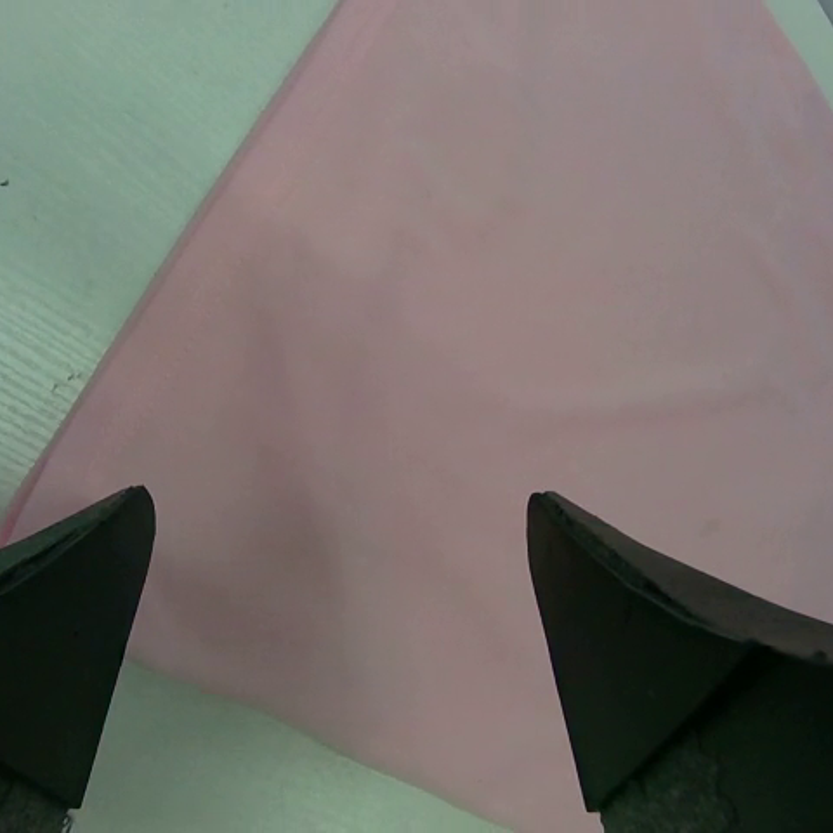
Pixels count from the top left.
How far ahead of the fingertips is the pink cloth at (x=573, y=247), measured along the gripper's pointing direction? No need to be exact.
About 7 in.
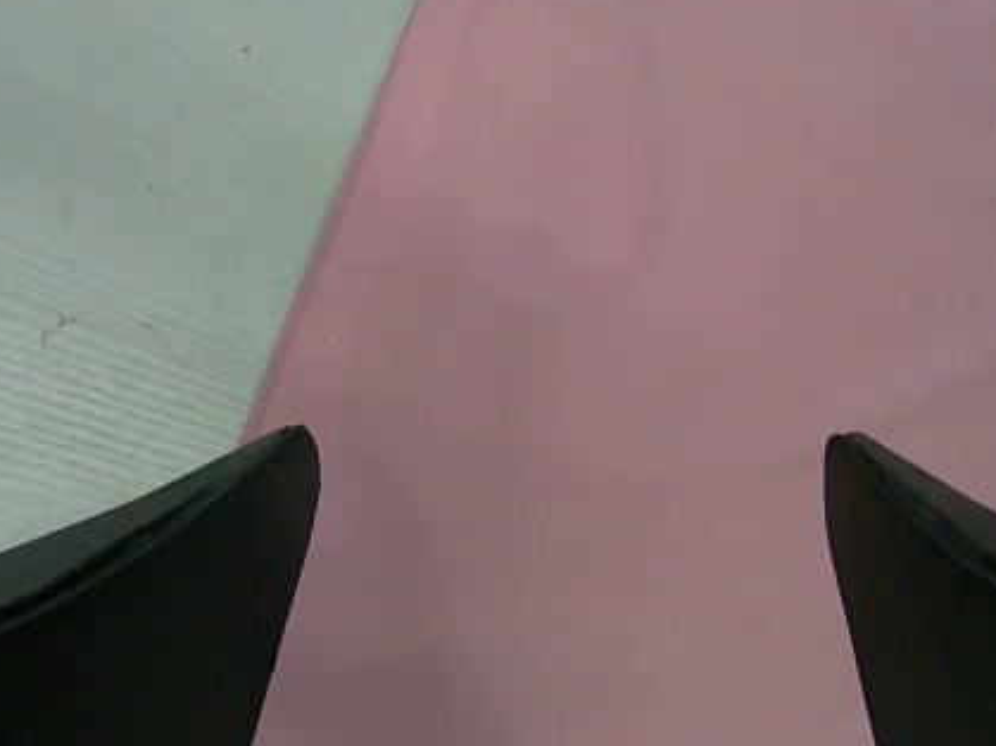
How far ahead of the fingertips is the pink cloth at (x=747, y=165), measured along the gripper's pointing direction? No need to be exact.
About 7 in.
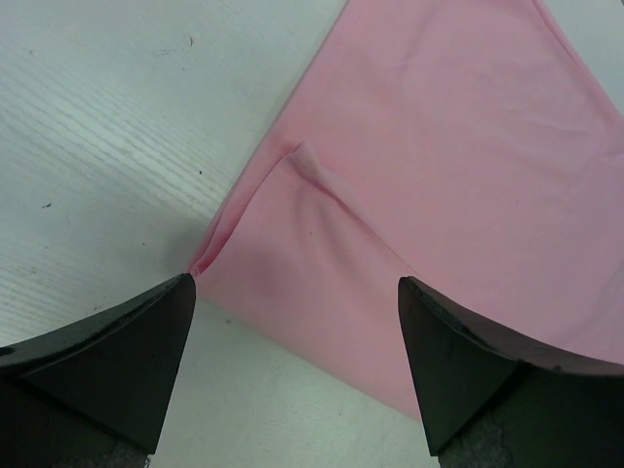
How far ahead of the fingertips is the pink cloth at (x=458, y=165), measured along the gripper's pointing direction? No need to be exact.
About 6 in.
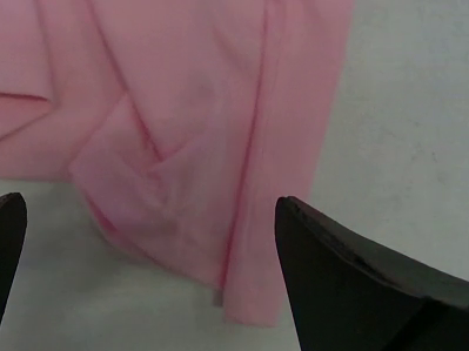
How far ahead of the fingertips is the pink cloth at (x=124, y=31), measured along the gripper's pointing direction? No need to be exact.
About 3 in.
